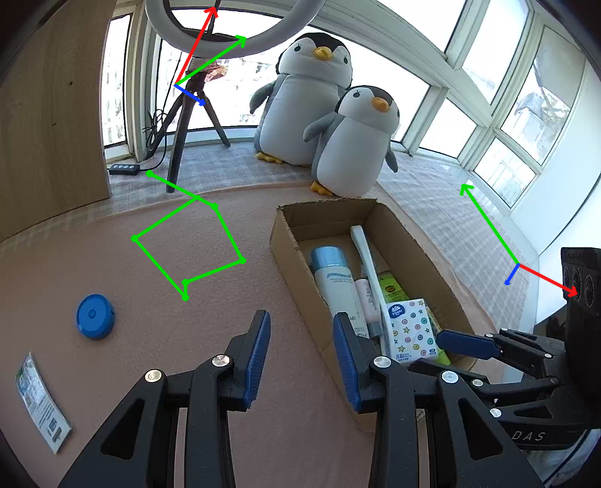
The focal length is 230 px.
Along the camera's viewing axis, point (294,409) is 181 mm out.
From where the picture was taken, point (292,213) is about 268 mm away.
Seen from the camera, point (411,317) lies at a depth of 228 mm.
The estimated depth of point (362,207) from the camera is 318 mm.
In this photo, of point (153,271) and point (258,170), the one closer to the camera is point (153,271).
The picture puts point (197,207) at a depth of 304 mm.
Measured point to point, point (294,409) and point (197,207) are 284 mm apart.
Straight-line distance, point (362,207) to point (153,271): 287 mm.
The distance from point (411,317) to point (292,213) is 181 mm.
